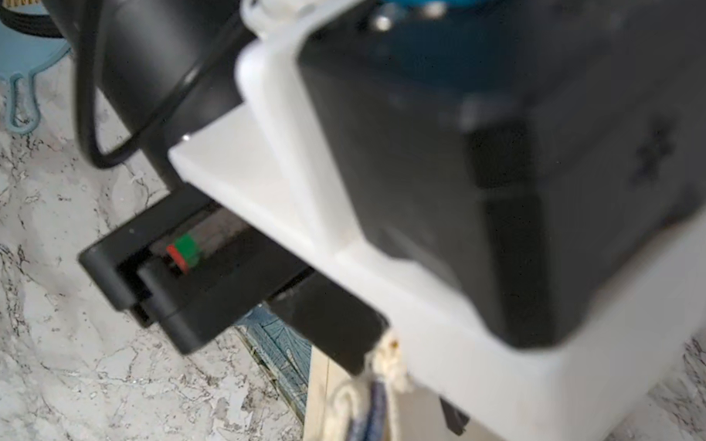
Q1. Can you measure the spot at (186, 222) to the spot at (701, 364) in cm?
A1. ~45.8 centimetres

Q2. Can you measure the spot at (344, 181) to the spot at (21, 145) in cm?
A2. ~49.9 centimetres

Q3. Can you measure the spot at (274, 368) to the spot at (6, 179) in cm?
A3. ~27.9 centimetres

